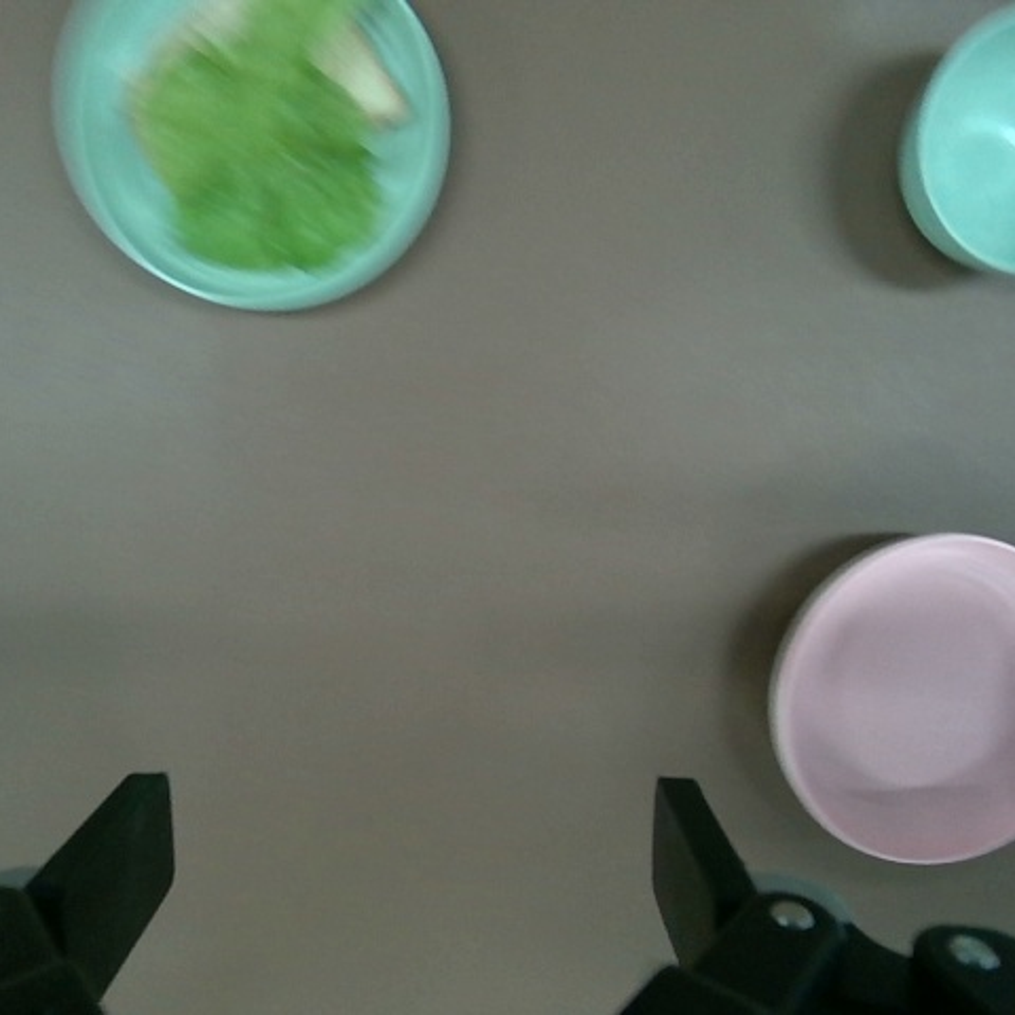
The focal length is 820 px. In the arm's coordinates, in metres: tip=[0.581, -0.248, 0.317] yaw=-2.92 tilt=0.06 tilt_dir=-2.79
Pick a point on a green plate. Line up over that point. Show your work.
Green plate: at (252, 146)
Spot straight below the gripper: (415, 578)
Error right in the picture ~ -0.081 m
Error up in the picture ~ 0.236 m
Picture right, in the arm's axes = (cos(yaw), sin(yaw)) = (cos(-2.92), sin(-2.92)) = (-0.976, -0.220)
Picture up, in the arm's axes = (-sin(yaw), cos(yaw)) = (0.220, -0.976)
Move = error right * picture right + error up * picture up = -0.081 * (-0.976, -0.220) + 0.236 * (0.220, -0.976) = (0.131, -0.213) m
Target = tip + move = (0.581, -0.248) + (0.131, -0.213) = (0.712, -0.461) m
Length of the move = sqrt(0.131**2 + (-0.213)**2) = 0.250 m
Lined up already (within 0.02 m)? 0.250 >= 0.02, so no
